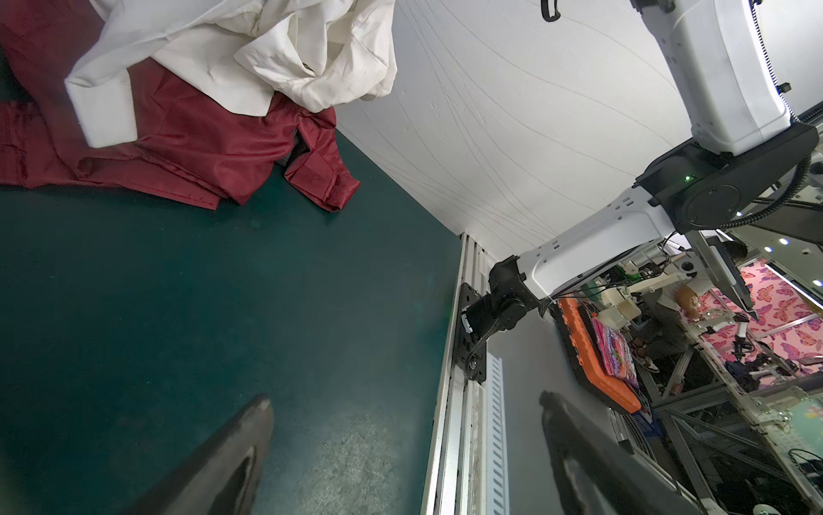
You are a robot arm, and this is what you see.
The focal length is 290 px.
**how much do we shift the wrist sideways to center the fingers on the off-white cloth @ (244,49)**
left: 16.3 centimetres

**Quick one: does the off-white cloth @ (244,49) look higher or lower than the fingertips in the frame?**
higher

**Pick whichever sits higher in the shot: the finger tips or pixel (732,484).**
the finger tips

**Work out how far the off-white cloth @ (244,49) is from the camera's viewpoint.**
approx. 29.5 centimetres

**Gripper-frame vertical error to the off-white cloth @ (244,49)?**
up: 12.9 centimetres

